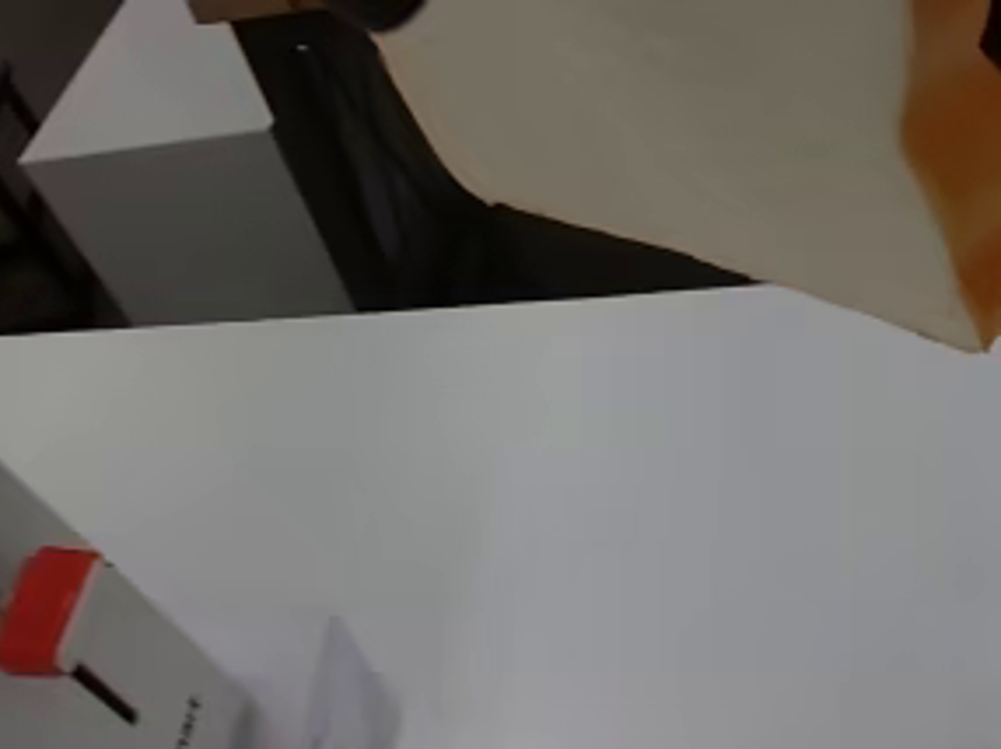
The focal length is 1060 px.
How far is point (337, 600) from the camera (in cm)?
50.3
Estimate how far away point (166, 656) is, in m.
0.359
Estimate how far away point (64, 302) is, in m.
1.843
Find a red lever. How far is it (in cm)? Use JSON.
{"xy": [43, 610], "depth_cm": 28.3}
